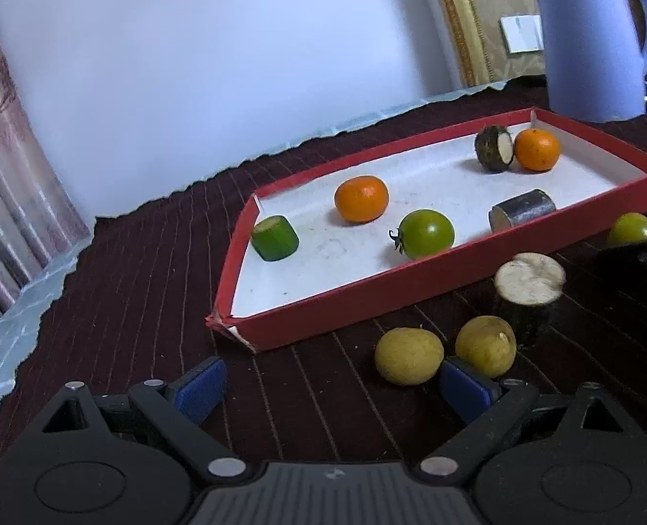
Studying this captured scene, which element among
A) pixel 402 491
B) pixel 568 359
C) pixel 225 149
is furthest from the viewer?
pixel 225 149

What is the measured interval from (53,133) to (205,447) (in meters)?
1.24

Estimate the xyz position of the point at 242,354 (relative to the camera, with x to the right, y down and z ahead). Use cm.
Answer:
(-5.0, 5.6, 21.3)

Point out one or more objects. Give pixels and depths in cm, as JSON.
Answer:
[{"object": "upright cane stump", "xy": [528, 291], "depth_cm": 14.1}, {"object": "red box lid", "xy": [338, 308], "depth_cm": 18.9}]

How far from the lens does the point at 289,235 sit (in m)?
0.28

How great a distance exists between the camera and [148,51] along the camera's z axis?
2.504 ft

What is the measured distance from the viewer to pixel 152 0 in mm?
683

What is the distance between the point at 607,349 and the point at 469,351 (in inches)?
2.85

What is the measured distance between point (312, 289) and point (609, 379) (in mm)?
187

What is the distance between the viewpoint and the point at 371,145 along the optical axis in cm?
45.9

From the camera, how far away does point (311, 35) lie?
75.9 cm

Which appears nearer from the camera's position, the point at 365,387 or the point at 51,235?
the point at 365,387

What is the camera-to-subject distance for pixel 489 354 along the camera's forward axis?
13.1 cm

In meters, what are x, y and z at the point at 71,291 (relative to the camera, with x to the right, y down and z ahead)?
(-0.359, 0.038, 0.423)

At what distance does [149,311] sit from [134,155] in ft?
2.69

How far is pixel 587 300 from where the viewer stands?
0.15m

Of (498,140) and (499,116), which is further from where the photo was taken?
(499,116)

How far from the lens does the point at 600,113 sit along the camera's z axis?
320 millimetres
